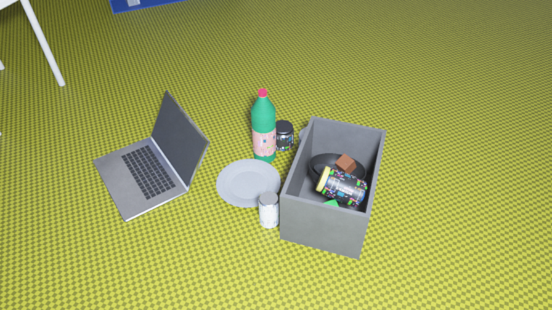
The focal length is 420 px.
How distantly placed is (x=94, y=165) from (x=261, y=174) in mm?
644

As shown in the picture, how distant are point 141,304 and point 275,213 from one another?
478 mm

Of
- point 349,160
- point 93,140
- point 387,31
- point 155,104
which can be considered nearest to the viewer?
point 349,160

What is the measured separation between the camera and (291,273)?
4.158 ft

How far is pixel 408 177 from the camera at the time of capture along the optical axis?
154.1 centimetres

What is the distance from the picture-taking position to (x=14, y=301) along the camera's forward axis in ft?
3.97

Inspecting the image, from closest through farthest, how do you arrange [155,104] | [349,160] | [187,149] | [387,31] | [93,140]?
[349,160], [187,149], [93,140], [155,104], [387,31]

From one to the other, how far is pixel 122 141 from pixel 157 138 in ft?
0.53

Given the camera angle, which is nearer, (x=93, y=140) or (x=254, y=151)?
(x=254, y=151)

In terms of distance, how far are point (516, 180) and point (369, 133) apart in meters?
0.60

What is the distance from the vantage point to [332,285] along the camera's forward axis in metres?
1.24

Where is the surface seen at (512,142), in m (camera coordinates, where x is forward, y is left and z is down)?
(1.671, -0.954, -0.051)

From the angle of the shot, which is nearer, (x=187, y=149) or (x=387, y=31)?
(x=187, y=149)

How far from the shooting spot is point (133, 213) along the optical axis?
1.42 metres

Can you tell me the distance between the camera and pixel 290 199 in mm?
1194

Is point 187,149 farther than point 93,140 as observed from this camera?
No

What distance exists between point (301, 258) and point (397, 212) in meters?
0.38

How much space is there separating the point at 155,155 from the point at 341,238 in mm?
797

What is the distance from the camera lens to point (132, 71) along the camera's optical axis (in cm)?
204.6

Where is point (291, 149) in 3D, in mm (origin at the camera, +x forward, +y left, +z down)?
(1648, -62, -21)

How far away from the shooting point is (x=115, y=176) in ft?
5.04

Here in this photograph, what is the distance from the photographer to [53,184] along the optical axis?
152.5 centimetres

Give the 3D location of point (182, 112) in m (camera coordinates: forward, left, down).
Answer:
(1.512, 0.340, -0.156)
